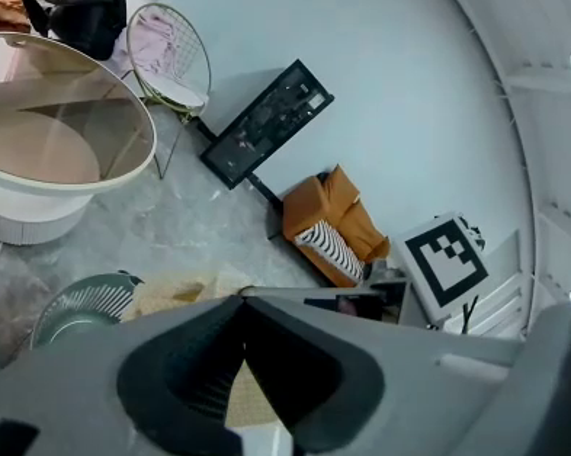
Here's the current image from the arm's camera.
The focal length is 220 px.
How far is the basket near x=76, y=312 from the point at x=371, y=209? Answer in inches. Roughly is fine.
Around 97 inches.
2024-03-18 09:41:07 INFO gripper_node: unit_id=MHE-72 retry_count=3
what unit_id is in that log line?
The unit_id is MHE-72.
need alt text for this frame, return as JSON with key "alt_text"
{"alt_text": "Tilted wide-angle view past a dark gripper into a room with a round glass-topped table, a brown seat with a striped cushion and a black-and-white marker"}
Range to the point at x=202, y=265? Answer in inches. Roughly is fine.
Around 42 inches.
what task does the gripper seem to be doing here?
Unclear, maybe handling the pale yellow material below it.
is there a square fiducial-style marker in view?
Yes, on the right side.
Need the farther of the point at x=311, y=87 and the basket near x=76, y=312 from the camera.
The point at x=311, y=87.
